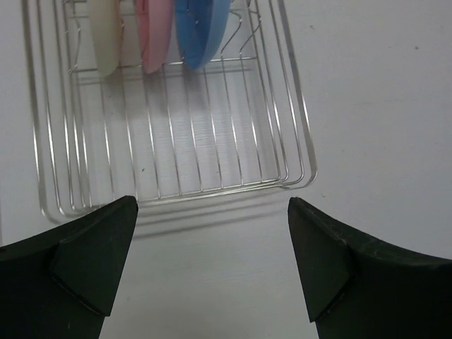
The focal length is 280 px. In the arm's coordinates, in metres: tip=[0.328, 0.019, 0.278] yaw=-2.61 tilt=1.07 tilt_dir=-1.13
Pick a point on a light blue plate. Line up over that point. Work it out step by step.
Light blue plate: pixel (201, 19)
Where the gripper would land: (188, 214)
Gap right in the picture ≈ 0.003 m
Gap up in the picture ≈ 0.214 m
Picture right, in the arm's axes = (cos(yaw), sin(yaw)) = (cos(-2.61), sin(-2.61)) = (-0.862, -0.507)
Picture up, in the arm's axes = (-sin(yaw), cos(yaw)) = (0.507, -0.862)
Move = gap right * picture right + gap up * picture up = 0.003 * (-0.862, -0.507) + 0.214 * (0.507, -0.862) = (0.106, -0.186) m
New position = tip + move = (0.328, 0.019) + (0.106, -0.186) = (0.434, -0.167) m
Length of the move = sqrt(0.106^2 + (-0.186)^2) = 0.214 m
Lined up before the move (within 0.02 m)? 0.214 >= 0.02, so no
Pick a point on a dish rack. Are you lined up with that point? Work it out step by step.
Dish rack: pixel (174, 134)
Where the gripper would land: (188, 214)
Gap right in the picture ≈ -0.024 m
Gap up in the picture ≈ 0.120 m
Picture right, in the arm's axes = (cos(yaw), sin(yaw)) = (cos(-2.61), sin(-2.61)) = (-0.862, -0.507)
Picture up, in the arm's axes = (-sin(yaw), cos(yaw)) = (0.507, -0.862)
Move = gap right * picture right + gap up * picture up = -0.024 * (-0.862, -0.507) + 0.120 * (0.507, -0.862) = (0.082, -0.091) m
New position = tip + move = (0.328, 0.019) + (0.082, -0.091) = (0.410, -0.072) m
Length of the move = sqrt(0.082^2 + (-0.091)^2) = 0.122 m
Lined up (within 0.02 m)? 0.122 >= 0.02, so no
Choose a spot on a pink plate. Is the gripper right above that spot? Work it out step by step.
Pink plate: pixel (154, 13)
Where the gripper would land: (188, 214)
Gap right in the picture ≈ -0.046 m
Gap up in the picture ≈ 0.188 m
Picture right, in the arm's axes = (cos(yaw), sin(yaw)) = (cos(-2.61), sin(-2.61)) = (-0.862, -0.507)
Picture up, in the arm's axes = (-sin(yaw), cos(yaw)) = (0.507, -0.862)
Move = gap right * picture right + gap up * picture up = -0.046 * (-0.862, -0.507) + 0.188 * (0.507, -0.862) = (0.135, -0.139) m
New position = tip + move = (0.328, 0.019) + (0.135, -0.139) = (0.463, -0.120) m
Length of the move = sqrt(0.135^2 + (-0.139)^2) = 0.194 m
Lined up (within 0.02 m)? 0.194 >= 0.02, so no
